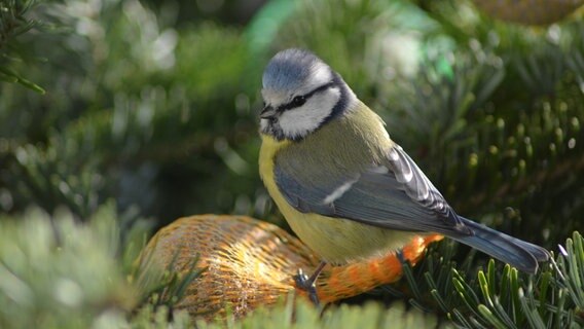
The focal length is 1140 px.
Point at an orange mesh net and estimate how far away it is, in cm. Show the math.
Position in the image: (260, 264)
Edge pixels: (145, 252), (414, 262)
Span in pixels = √((414 - 145)² + (262 - 252)²) = 269 px
Real span ≈ 7.6 cm
Depth = focal length · real span / span in pixels = 1140 · 7.6 / 269 = 32.2 cm
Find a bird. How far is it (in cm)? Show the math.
Position in the image: (353, 174)
Edge pixels: (262, 98), (534, 272)
Span in pixels = √((534 - 262)² + (272 - 98)²) = 323 px
Real span ≈ 11.2 cm
Depth = focal length · real span / span in pixels = 1140 · 11.2 / 323 = 39.5 cm
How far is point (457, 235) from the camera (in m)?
0.349
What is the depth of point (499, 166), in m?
0.356
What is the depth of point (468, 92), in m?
0.372
